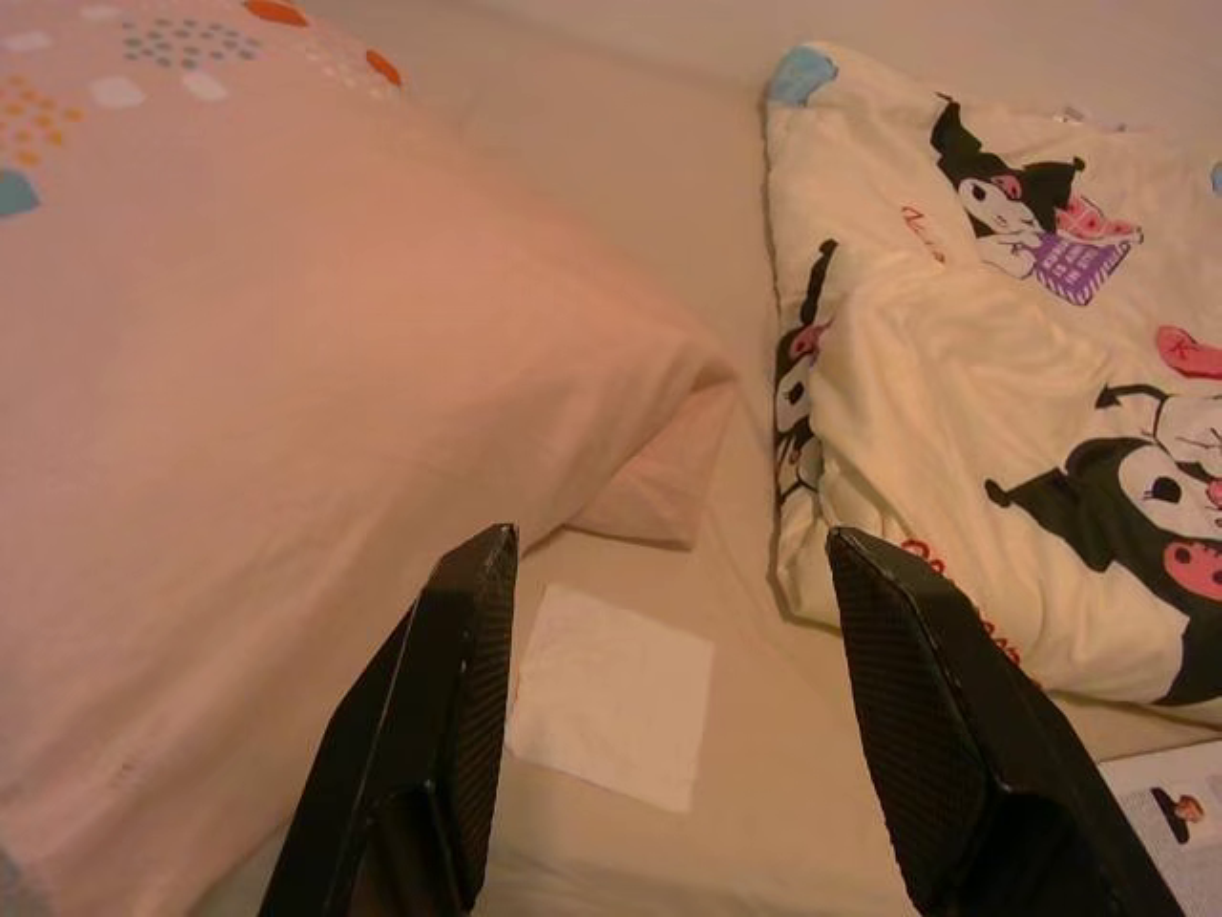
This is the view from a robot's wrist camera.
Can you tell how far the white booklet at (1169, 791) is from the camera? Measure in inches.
18.5

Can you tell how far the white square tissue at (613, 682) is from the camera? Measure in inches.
16.5

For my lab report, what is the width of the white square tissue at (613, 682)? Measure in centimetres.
10.6

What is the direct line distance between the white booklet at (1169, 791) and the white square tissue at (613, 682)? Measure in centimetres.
35.2

